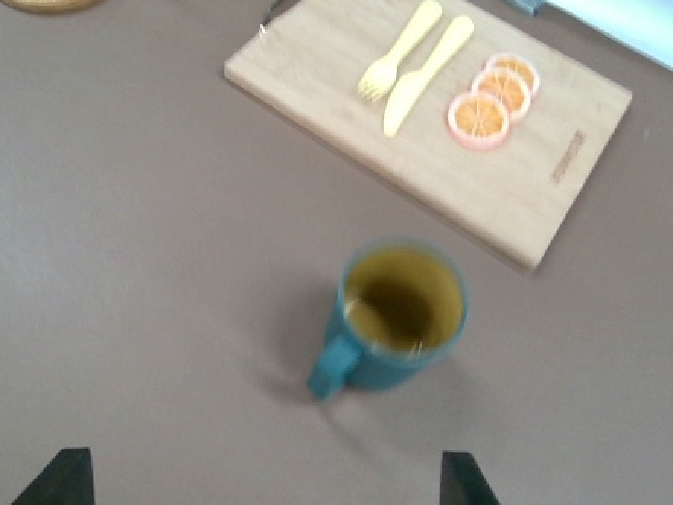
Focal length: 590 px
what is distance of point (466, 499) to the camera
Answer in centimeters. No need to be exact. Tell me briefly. The z-distance from the camera to point (466, 499) is 13 cm.
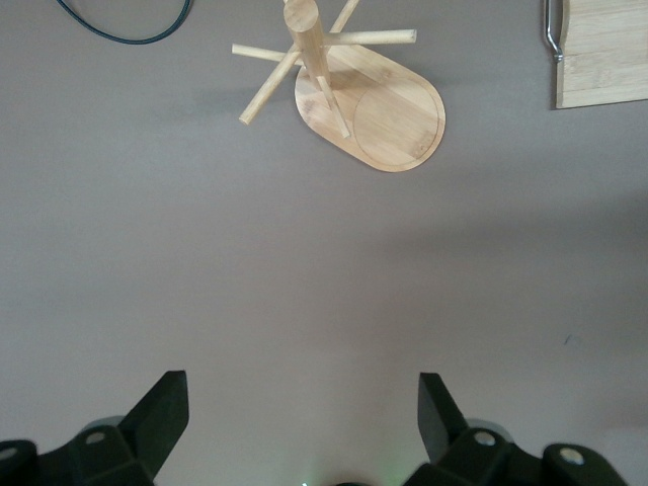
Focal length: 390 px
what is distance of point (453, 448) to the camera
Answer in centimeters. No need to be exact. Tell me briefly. The z-distance from the camera to point (453, 448) is 10 cm.
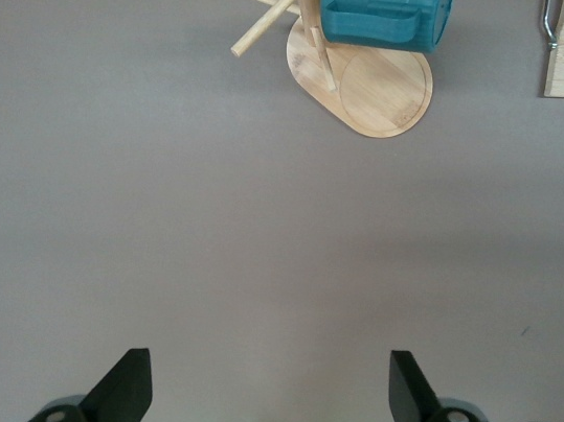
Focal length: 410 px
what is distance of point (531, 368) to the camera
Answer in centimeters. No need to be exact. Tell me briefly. The z-distance from the camera to point (531, 368) is 64 cm.
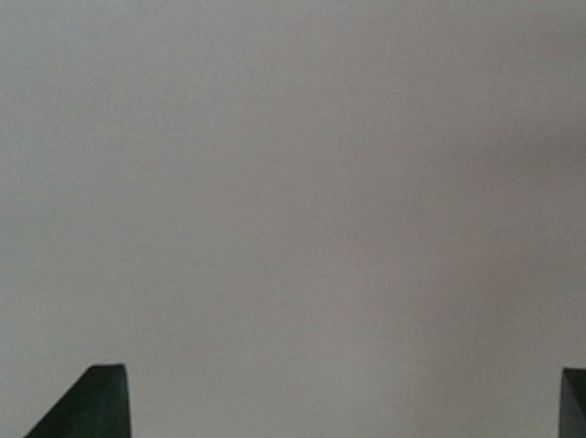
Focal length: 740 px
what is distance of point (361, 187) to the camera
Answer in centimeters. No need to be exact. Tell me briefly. The z-distance from the camera to point (361, 187) is 64 cm.
